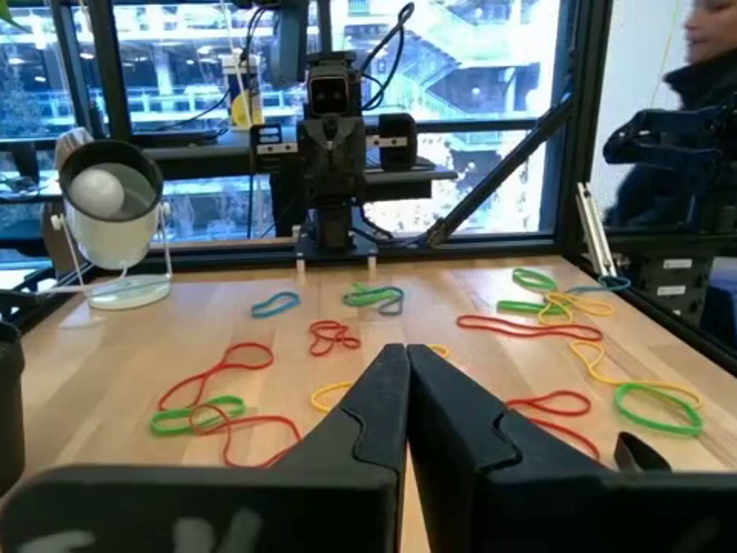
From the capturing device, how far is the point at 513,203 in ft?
2.77

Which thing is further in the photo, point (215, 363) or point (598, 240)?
point (598, 240)

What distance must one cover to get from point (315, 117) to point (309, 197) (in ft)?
0.42

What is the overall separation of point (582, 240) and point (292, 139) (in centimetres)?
46.5

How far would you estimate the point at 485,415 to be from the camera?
0.07m

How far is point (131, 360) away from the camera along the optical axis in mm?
498

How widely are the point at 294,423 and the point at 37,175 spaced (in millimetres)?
2426

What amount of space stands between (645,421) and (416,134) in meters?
0.38

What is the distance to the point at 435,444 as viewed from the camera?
8.1 centimetres

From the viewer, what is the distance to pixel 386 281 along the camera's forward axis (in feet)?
2.28

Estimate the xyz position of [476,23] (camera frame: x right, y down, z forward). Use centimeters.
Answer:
(61.3, -143.5, 284.0)

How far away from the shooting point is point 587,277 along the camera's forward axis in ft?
2.27

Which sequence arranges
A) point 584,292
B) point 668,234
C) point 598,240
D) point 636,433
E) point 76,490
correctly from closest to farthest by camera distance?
point 76,490 → point 636,433 → point 584,292 → point 598,240 → point 668,234

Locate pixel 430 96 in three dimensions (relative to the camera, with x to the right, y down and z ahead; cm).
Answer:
(36.7, -107.1, 297.1)

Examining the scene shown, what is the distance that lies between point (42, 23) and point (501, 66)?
260.1 cm

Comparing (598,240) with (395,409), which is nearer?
(395,409)

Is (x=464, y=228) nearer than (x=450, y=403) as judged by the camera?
No

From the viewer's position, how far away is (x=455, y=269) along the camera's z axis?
0.74 meters

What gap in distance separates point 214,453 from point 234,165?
838 millimetres

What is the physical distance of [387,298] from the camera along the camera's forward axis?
63.4 centimetres

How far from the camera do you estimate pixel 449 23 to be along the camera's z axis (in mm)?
2849

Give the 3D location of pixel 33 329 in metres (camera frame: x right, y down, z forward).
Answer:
(-0.394, 0.062, 0.570)

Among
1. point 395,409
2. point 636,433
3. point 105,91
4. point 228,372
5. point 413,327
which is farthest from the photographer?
point 105,91
